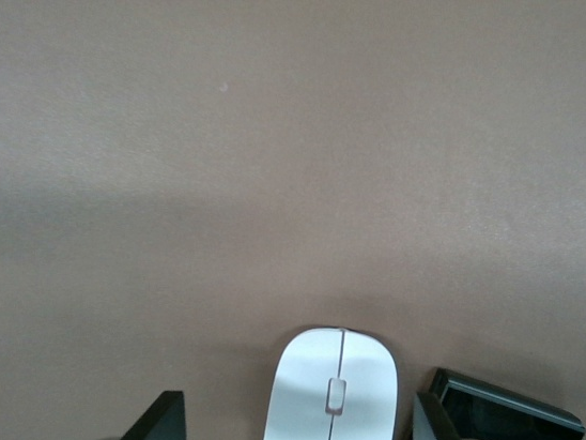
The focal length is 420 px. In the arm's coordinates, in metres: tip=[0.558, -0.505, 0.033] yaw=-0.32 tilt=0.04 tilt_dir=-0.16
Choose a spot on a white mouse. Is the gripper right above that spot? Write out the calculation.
White mouse: pixel (328, 428)
Where the gripper would land: (300, 404)
Error right in the image: about 0.012 m
Error up in the image: about -0.011 m
Image right, in the arm's axes = (cos(yaw), sin(yaw)) = (cos(-0.32), sin(-0.32)) = (0.949, -0.315)
Image up, in the arm's axes = (-sin(yaw), cos(yaw)) = (0.315, 0.949)
Move = error right * image right + error up * image up = 0.012 * (0.949, -0.315) + (-0.011) * (0.315, 0.949) = (0.008, -0.014) m
New position = tip + move = (0.558, -0.505) + (0.008, -0.014) = (0.566, -0.519) m
Length of the move = sqrt(0.008^2 + (-0.014)^2) = 0.016 m
Lined up (within 0.02 m)? 0.016 < 0.02, so yes
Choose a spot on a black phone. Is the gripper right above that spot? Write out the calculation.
Black phone: pixel (510, 420)
Where the gripper would land: (300, 404)
Error right in the image: about 0.096 m
Error up in the image: about -0.014 m
Image right, in the arm's axes = (cos(yaw), sin(yaw)) = (cos(-0.32), sin(-0.32)) = (0.949, -0.315)
Image up, in the arm's axes = (-sin(yaw), cos(yaw)) = (0.315, 0.949)
Move = error right * image right + error up * image up = 0.096 * (0.949, -0.315) + (-0.014) * (0.315, 0.949) = (0.087, -0.044) m
New position = tip + move = (0.558, -0.505) + (0.087, -0.044) = (0.645, -0.549) m
Length of the move = sqrt(0.087^2 + (-0.044)^2) = 0.097 m
Lined up (within 0.02 m)? 0.097 >= 0.02, so no
